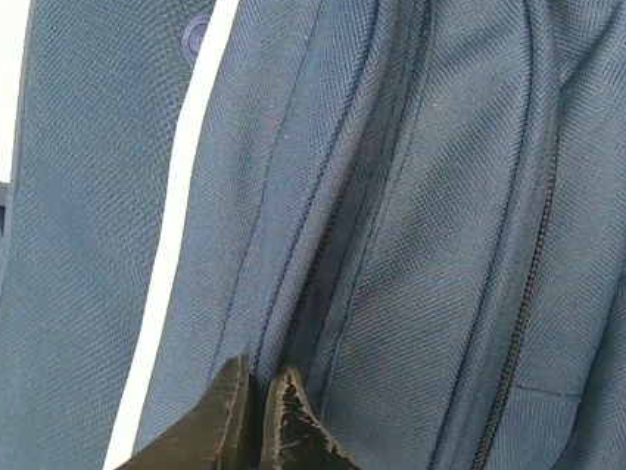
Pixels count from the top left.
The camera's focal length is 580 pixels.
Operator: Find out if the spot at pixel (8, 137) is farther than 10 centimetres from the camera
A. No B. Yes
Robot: B. Yes
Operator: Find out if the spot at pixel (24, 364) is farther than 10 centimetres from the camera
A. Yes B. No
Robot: A. Yes
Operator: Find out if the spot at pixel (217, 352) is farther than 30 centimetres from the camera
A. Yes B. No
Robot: B. No
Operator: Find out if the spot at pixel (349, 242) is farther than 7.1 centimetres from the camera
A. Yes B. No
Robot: A. Yes
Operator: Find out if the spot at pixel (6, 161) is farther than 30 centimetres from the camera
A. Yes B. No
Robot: B. No
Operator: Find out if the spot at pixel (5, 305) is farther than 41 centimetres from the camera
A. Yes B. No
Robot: B. No
